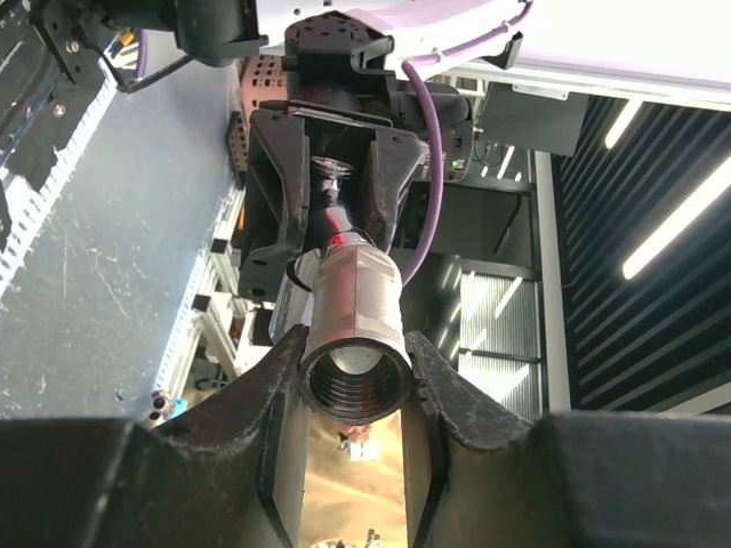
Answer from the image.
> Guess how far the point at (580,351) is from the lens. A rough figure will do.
About 158 in.
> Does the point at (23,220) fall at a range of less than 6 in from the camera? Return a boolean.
false
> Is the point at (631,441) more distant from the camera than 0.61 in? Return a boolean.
true
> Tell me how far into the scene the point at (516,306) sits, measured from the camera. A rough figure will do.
Close to 177 in.
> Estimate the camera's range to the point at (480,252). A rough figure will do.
Its depth is about 191 in.
